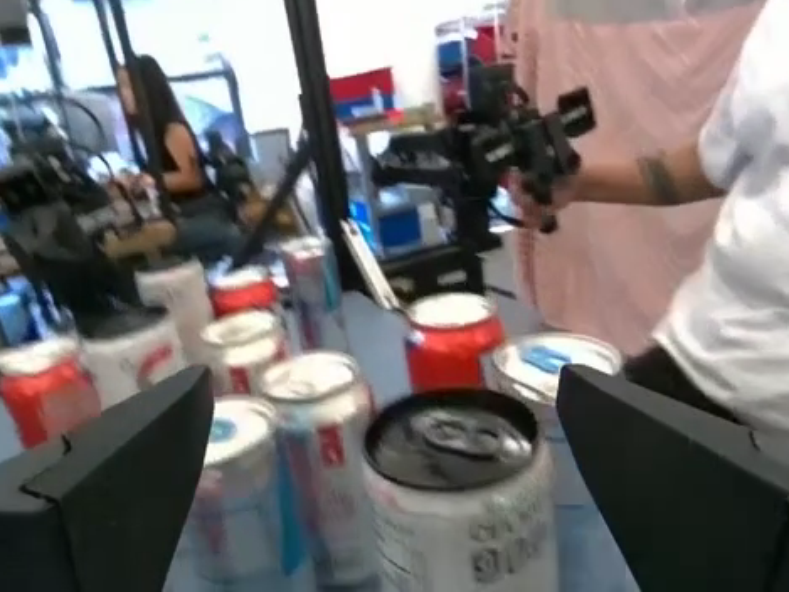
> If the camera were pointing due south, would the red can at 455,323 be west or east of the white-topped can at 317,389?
west
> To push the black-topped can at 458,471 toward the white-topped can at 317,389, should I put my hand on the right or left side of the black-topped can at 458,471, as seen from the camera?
right
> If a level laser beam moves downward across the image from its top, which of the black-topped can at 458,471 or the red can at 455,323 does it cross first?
the red can
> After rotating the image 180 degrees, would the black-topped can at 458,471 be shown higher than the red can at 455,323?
yes
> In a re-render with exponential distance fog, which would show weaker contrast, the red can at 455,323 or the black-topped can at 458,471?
the red can
